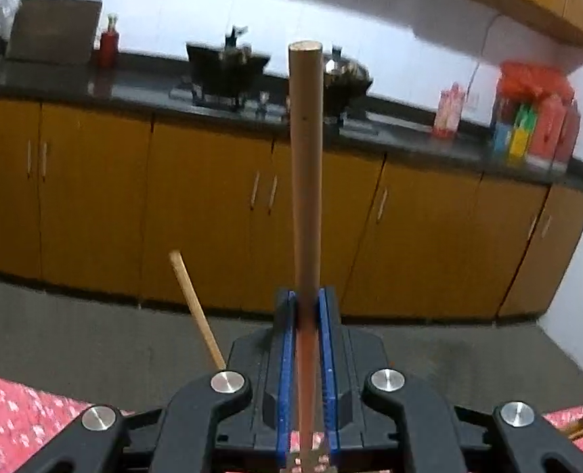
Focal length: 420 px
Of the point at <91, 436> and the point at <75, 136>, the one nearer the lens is the point at <91, 436>.
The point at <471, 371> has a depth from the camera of 1.51 m.
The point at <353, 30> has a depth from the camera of 1.66 m.
